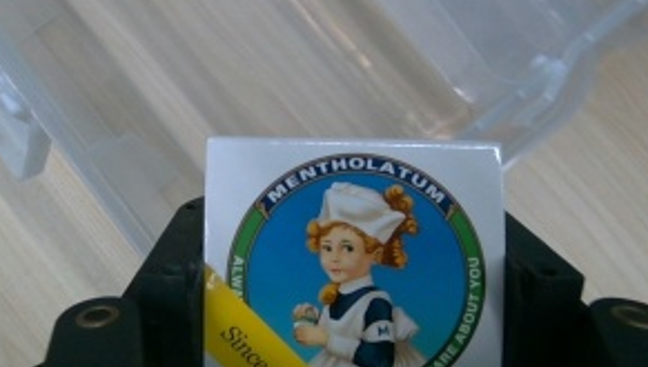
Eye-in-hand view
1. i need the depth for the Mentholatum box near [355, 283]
3 inches
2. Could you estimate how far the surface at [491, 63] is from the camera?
12 inches
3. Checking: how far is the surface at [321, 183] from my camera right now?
3 inches
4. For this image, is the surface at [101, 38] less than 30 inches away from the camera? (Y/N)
Y
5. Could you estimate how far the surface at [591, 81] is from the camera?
12 inches
